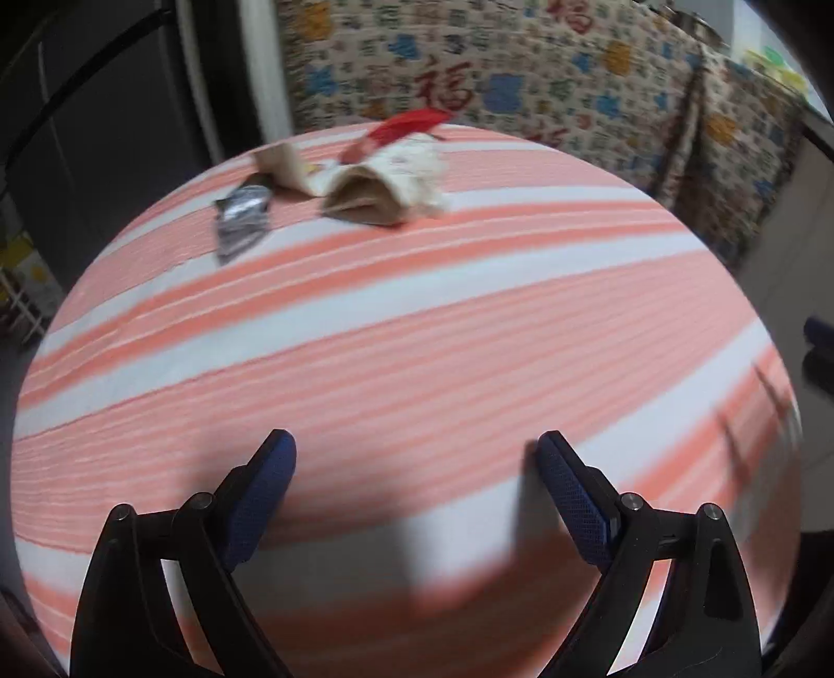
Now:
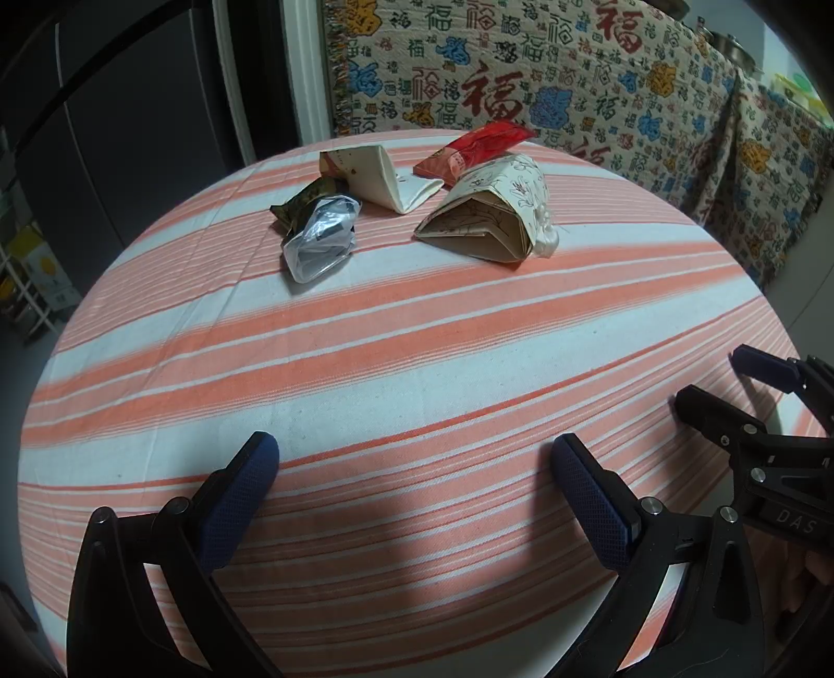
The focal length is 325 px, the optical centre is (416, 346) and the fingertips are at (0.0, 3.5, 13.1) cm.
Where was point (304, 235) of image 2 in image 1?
[223, 218]
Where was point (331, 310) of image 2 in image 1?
[243, 273]
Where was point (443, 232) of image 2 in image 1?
[340, 206]
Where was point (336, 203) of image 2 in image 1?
[249, 191]
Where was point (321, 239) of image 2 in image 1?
[237, 219]
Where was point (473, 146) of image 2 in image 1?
[387, 132]
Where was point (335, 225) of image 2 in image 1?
[247, 208]
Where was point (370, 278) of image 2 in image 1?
[277, 247]
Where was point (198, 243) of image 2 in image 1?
[162, 235]
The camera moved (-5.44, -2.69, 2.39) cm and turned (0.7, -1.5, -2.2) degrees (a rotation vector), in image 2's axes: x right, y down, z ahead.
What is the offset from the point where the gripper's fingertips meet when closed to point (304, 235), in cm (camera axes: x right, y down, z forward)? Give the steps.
Match in image 1: (223, 218)
Lens distortion: too large to triangulate
Estimated depth ≈ 13.3 cm
Right of the camera ≈ -5.0 cm
Down from the camera ≈ -4.9 cm
Offset = (right, down, depth) − fingertips = (-5.0, -4.9, 13.3) − (0.0, 3.5, 13.1) = (-5.0, -8.4, 0.2) cm
Between the fingers? no
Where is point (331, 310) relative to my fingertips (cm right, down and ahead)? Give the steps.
Match in image 1: (243, 273)
Lens distortion: too large to triangulate
Estimated depth ≈ 14.3 cm
Right of the camera = (x − centre x) × depth / focal length = (331 − 416) × 14.3 / 325 = -3.7 cm
Down from the camera = (y − centre y) × depth / focal length = (310 − 346) × 14.3 / 325 = -1.6 cm
Offset = (right, down, depth) − fingertips = (-3.7, -1.6, 14.3) − (0.0, 3.5, 13.1) = (-3.7, -5.1, 1.2) cm
Between the fingers? no
